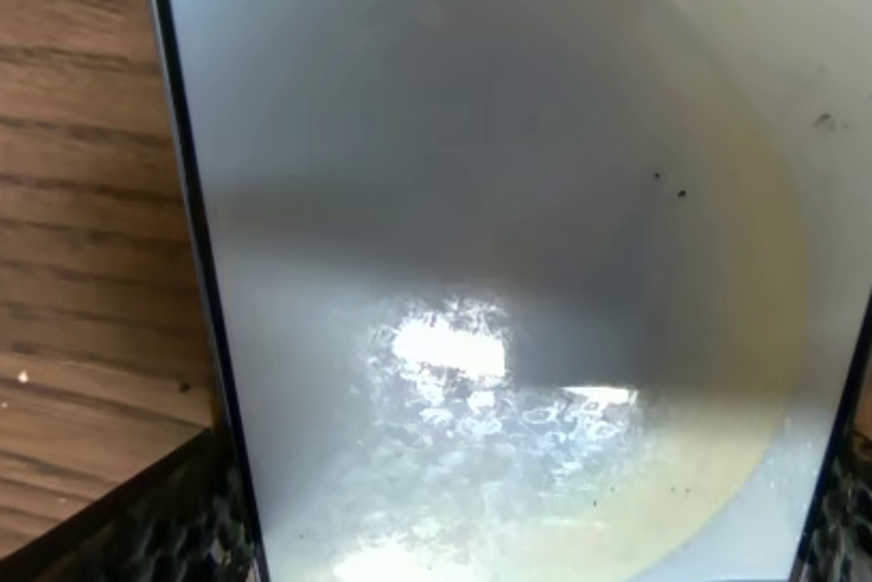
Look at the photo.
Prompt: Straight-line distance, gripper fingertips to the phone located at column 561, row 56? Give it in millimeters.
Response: 57

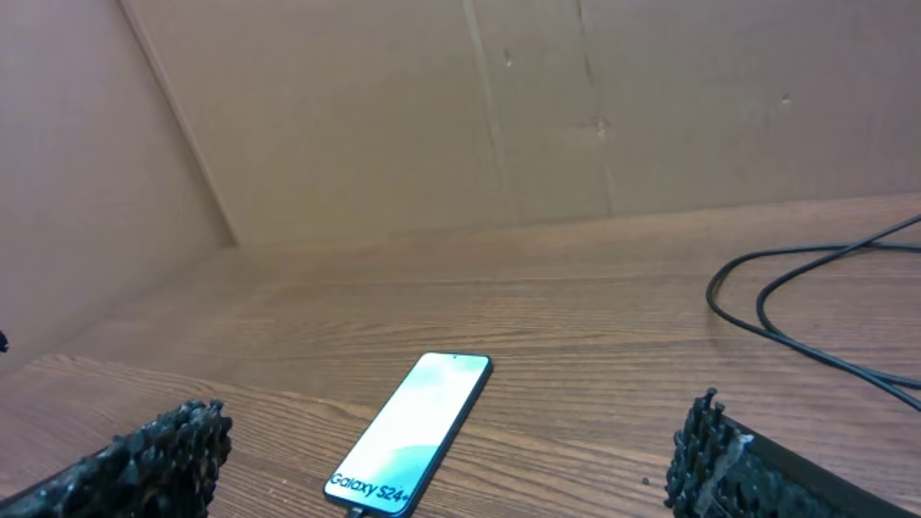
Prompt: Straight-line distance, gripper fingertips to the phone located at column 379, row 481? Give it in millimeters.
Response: 266

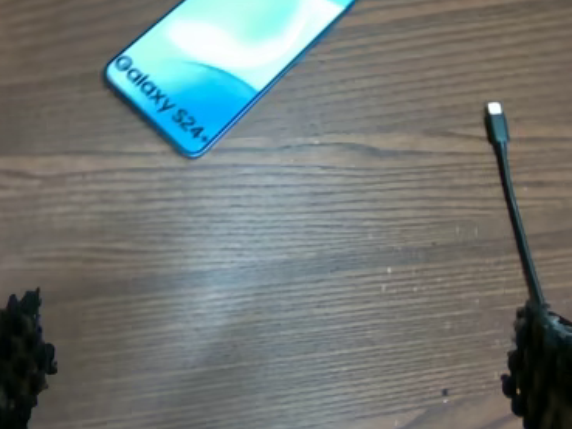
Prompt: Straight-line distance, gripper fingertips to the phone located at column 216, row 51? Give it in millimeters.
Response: 227

